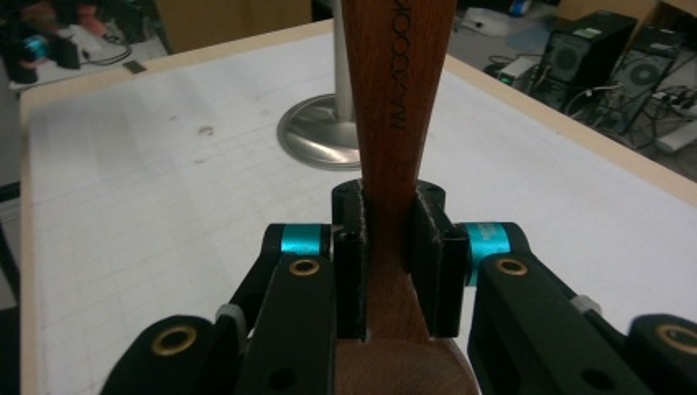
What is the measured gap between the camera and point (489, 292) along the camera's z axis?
0.205 feet

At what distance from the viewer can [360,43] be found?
0.069 metres

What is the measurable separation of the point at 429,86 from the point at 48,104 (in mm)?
549

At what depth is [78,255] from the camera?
0.929 feet

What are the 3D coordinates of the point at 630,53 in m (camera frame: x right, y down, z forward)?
(1.040, -0.528, 1.308)

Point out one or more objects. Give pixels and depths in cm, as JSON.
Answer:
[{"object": "spoon", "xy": [398, 99], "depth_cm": 7.5}]

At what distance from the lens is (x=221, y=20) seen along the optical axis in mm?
1713

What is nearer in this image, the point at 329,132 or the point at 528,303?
the point at 528,303

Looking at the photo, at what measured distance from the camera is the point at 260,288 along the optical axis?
71 mm

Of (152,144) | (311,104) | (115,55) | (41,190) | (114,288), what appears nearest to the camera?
(114,288)

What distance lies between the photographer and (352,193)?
0.310 feet

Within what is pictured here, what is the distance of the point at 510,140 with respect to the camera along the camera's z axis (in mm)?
390

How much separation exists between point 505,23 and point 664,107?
1130 mm

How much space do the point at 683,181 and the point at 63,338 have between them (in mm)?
539

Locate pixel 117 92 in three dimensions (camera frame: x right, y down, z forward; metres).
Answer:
(-0.302, -0.136, 0.464)

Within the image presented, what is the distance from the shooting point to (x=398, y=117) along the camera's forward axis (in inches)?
3.05

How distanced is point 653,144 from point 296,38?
1.558 m

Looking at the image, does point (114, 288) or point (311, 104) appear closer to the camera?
point (114, 288)
